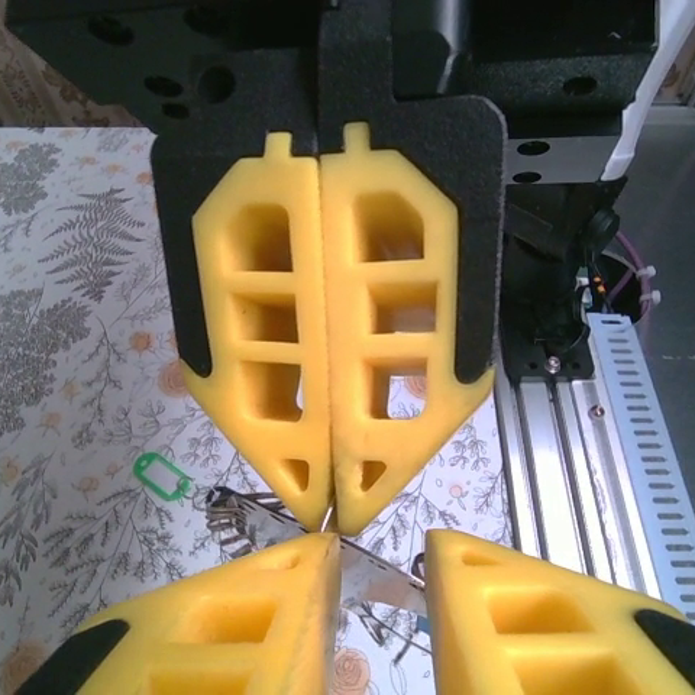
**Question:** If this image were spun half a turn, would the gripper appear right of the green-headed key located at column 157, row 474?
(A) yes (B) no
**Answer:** (B)

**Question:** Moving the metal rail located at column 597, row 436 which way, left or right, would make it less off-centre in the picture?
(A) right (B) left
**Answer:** (B)

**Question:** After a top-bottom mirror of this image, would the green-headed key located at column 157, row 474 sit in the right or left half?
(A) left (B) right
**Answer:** (A)

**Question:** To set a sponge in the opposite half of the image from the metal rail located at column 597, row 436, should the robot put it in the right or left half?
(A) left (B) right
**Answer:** (A)

